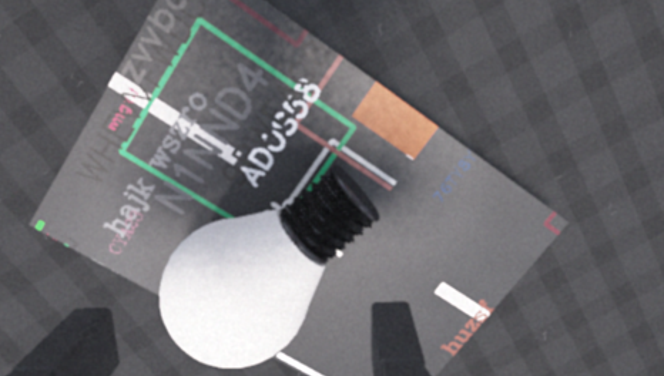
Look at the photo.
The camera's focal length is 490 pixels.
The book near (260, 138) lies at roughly 19 centimeters from the camera.
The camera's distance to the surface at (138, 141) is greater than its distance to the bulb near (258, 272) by 3 centimeters.
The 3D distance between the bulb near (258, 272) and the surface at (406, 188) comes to 7 centimeters.
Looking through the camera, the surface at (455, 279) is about 21 centimeters away.
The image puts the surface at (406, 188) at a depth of 20 centimeters.
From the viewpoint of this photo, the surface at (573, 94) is 21 centimeters away.
